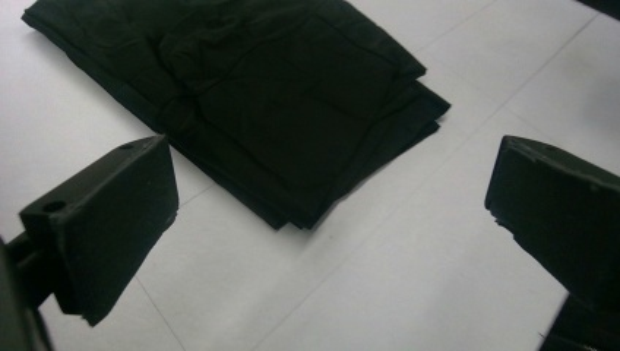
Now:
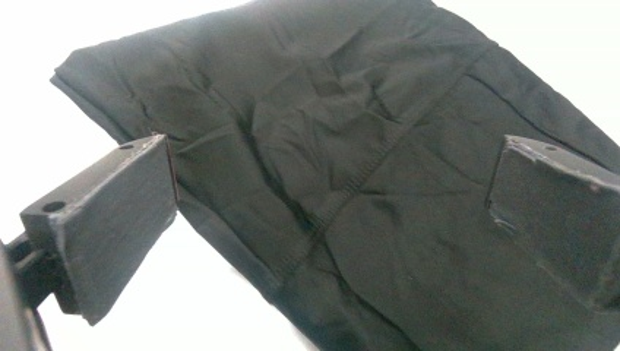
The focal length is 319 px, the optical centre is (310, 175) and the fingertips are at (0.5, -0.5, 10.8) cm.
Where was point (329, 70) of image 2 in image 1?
[215, 12]
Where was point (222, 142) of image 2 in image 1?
[135, 47]
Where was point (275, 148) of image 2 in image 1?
[173, 55]
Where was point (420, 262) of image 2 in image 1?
[257, 112]
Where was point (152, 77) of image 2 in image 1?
[91, 14]
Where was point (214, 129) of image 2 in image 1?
[130, 40]
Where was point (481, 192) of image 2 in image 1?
[307, 79]
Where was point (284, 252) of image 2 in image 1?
[169, 103]
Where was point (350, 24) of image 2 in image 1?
out of view
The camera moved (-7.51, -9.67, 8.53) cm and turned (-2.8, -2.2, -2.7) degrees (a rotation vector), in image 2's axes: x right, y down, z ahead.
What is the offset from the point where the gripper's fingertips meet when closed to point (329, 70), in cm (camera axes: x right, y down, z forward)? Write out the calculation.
Match in image 1: (215, 12)
Lens distortion: small
Without the rotation = (215, 12) rotated by (2.8, 2.2, 2.7) degrees = (234, -10)
Parallax in x = 234 - 329 = -95 px
Pixels from centre = 234 - 310 = -76 px
Depth = (focal length · move right - pixels from centre · move ahead) / parallax = (319 · (-7.51) - (-76) · 8.53) / (-95) = (-2395.69 - (-648.28)) / (-95) = -1747.41 / (-95) = 18.4 cm
Right of the camera = (x - centre x) · depth / focal length = (329 - 310) · 18.4 / 319 = 1.1 cm
Down from the camera = (y - centre y) · depth / focal length = (70 - 175) · 18.4 / 319 = -6.1 cm
From the fingertips = (right, down, depth) - fingertips = (1.1, -6.1, 18.4) - (0.5, -0.5, 10.8) = (0.6, -5.6, 7.6) cm
Is that point where the fingertips would close? no
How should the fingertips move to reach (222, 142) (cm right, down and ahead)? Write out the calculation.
Match in image 1: (135, 47)
Lens distortion: small
Without the rotation = (135, 47) rotated by (2.8, 2.2, 2.7) degrees = (154, 23)
Parallax in y = 23 - 142 = -119 px
Pixels from centre = 23 - 175 = -152 px
Depth = (focal length · move down - pixels from centre · move ahead) / parallax = (319 · (-9.67) - (-152) · 8.53) / (-119) = (-3084.73 - (-1296.56)) / (-119) = -1788.17 / (-119) = 15.0 cm
Right of the camera = (x - centre x) · depth / focal length = (222 - 310) · 15.0 / 319 = -4.1 cm
Down from the camera = (y - centre y) · depth / focal length = (142 - 175) · 15.0 / 319 = -1.6 cm
From the fingertips = (right, down, depth) - fingertips = (-4.1, -1.6, 15.0) - (0.5, -0.5, 10.8) = (-4.6, -1.1, 4.2) cm
Is that point where the fingertips would close? no
